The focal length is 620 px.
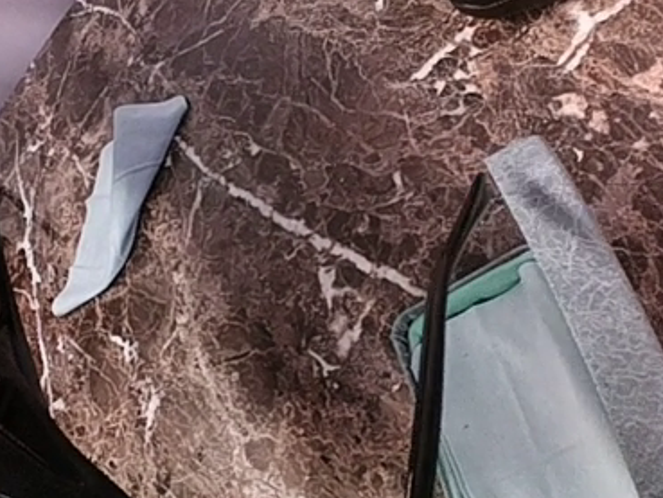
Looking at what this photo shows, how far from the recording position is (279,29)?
350 mm

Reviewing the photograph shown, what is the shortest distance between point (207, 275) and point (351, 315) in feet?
0.307

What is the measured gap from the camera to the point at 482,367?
21.8cm

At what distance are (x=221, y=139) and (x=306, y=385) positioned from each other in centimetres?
15.7

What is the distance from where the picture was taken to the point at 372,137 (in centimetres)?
28.8

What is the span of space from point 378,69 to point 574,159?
113 mm

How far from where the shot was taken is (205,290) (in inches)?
12.50

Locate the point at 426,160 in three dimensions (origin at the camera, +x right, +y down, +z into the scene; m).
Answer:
(0.042, -0.038, 0.268)

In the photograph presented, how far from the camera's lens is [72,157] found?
17.45 inches

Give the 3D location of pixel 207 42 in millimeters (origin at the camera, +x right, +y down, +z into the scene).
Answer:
(-80, -138, 388)

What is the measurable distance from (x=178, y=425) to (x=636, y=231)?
0.758 feet

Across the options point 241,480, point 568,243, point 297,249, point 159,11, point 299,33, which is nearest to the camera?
point 568,243

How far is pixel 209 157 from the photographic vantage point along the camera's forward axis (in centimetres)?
35.0

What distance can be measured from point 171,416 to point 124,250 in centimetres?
11.2

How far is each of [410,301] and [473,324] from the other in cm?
3.5

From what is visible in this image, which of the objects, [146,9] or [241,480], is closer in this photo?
[241,480]

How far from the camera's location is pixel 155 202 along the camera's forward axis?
0.364 m

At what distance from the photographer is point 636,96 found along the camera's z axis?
0.221m

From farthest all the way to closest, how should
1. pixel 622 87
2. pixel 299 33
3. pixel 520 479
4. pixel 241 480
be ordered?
pixel 299 33 → pixel 241 480 → pixel 622 87 → pixel 520 479

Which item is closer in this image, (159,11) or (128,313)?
(128,313)

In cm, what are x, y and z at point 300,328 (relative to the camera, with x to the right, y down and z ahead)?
(-1.4, 3.6, 27.6)

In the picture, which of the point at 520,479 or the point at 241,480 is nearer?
the point at 520,479

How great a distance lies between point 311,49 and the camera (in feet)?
1.084
